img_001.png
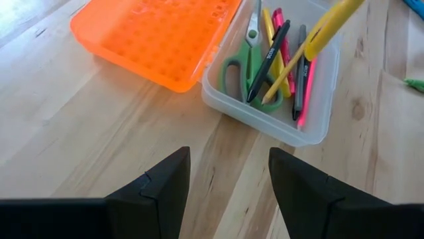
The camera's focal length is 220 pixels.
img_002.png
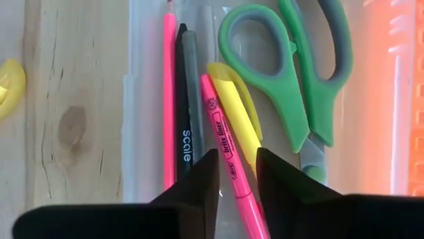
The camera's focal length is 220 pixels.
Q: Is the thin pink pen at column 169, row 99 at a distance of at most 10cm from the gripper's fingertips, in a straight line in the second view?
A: Yes
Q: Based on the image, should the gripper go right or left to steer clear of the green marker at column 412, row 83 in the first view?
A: left
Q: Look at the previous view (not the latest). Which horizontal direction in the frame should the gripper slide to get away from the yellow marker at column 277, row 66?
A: left
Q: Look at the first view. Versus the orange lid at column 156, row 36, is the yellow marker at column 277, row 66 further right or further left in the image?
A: right
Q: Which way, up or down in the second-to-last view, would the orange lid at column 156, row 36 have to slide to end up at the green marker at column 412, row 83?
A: down
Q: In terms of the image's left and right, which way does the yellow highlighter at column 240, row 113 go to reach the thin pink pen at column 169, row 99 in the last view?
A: left
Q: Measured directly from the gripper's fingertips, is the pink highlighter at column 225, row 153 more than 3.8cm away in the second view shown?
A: No
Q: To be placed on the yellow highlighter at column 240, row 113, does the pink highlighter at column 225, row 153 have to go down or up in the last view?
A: up
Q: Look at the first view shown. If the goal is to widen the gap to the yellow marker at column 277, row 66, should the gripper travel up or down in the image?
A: down
